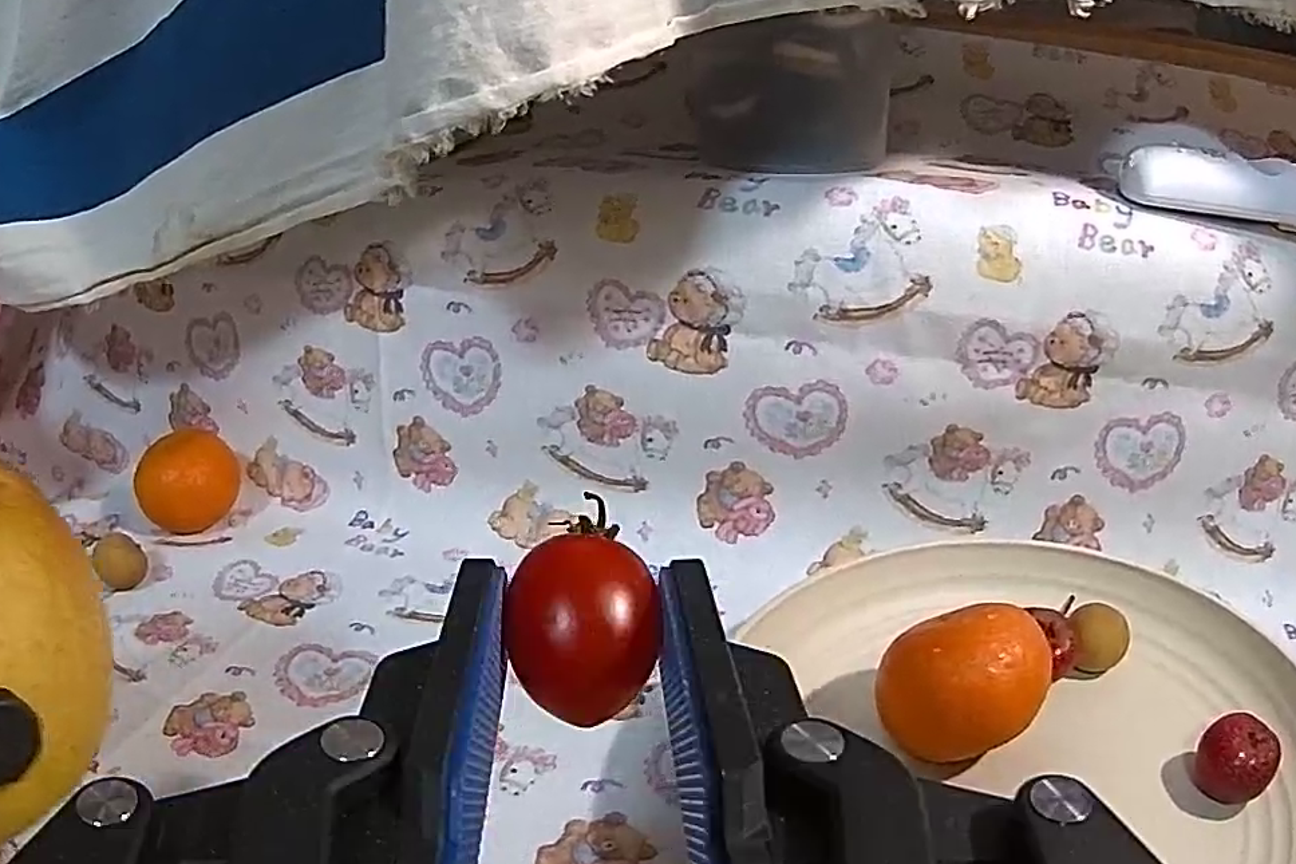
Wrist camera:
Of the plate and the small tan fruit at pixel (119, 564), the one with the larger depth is the small tan fruit.
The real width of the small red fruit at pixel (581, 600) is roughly 2.6 centimetres.
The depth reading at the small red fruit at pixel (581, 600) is 11.4 centimetres.
